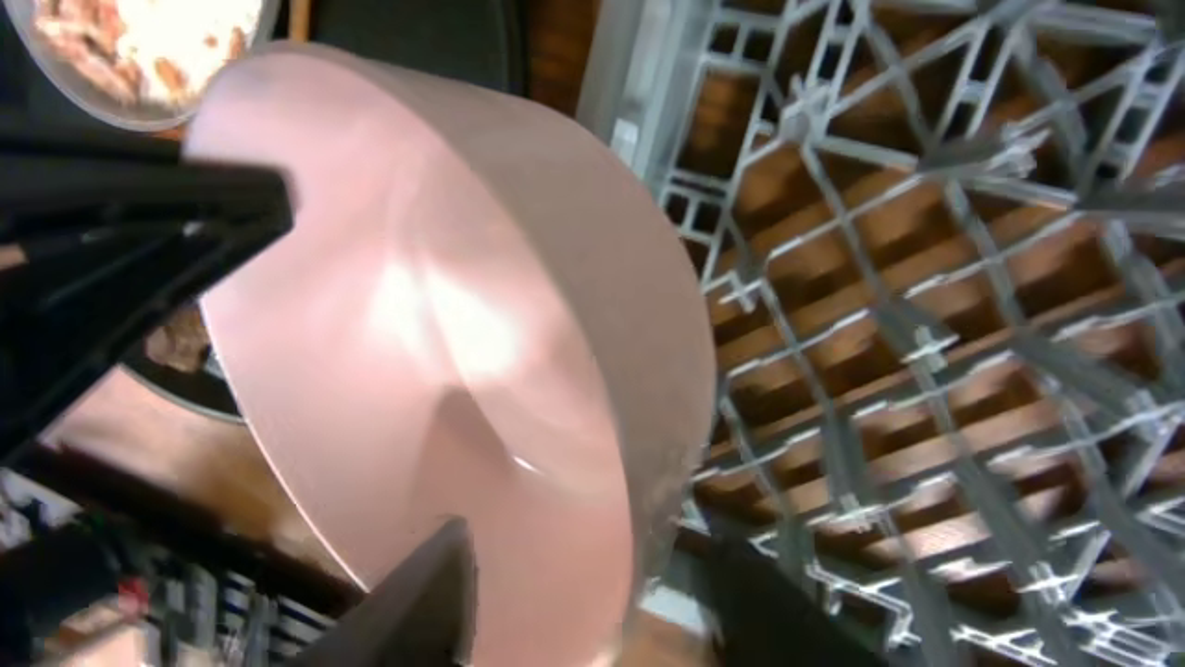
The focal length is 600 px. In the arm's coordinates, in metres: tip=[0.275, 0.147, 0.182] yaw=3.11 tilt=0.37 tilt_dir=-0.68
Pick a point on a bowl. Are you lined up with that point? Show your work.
Bowl: at (145, 117)
Spot straight below the gripper: (712, 327)
Error right in the picture ≈ -0.311 m
Error up in the picture ≈ 0.099 m
Picture right, in the arm's axes = (cos(yaw), sin(yaw)) = (cos(3.11), sin(3.11)) = (-1.000, 0.032)
Picture up, in the arm's axes = (-sin(yaw), cos(yaw)) = (-0.032, -1.000)
Move = error right × picture right + error up × picture up = -0.311 × (-1.000, 0.032) + 0.099 × (-0.032, -1.000) = (0.308, -0.109) m
Goal = tip + move = (0.275, 0.147) + (0.308, -0.109) = (0.583, 0.038) m
Distance to move = √(0.308² + (-0.109)²) = 0.327 m
Lined up (within 0.02 m)? 0.327 ≥ 0.02, so no
